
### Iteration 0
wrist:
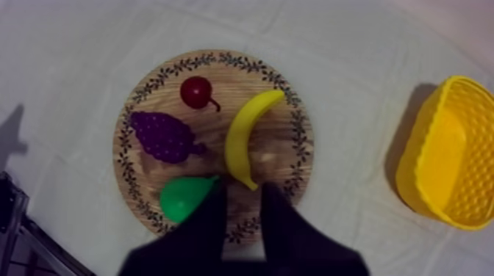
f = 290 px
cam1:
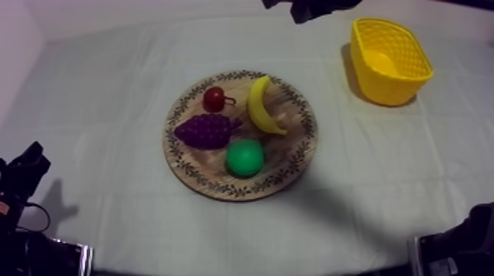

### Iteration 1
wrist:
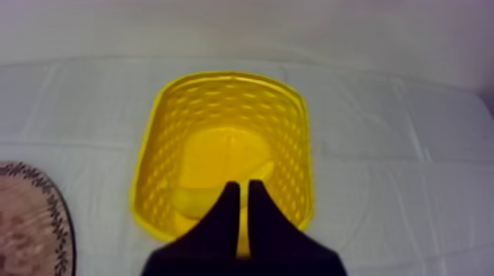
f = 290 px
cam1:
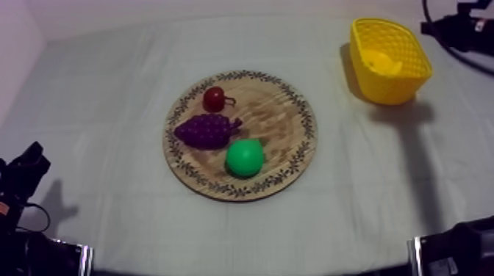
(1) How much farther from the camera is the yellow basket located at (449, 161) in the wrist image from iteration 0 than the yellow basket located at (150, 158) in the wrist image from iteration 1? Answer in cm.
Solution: 12.2 centimetres.
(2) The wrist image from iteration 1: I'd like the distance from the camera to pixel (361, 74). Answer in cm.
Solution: 53.5 centimetres.
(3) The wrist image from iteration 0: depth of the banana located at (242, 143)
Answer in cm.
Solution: 38.8 centimetres.
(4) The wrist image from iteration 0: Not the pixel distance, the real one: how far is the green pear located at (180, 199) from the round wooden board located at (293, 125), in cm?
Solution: 19.2 centimetres.
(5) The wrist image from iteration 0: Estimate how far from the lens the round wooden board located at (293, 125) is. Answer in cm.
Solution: 41.6 centimetres.
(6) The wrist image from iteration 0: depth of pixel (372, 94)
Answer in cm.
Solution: 43.7 centimetres.
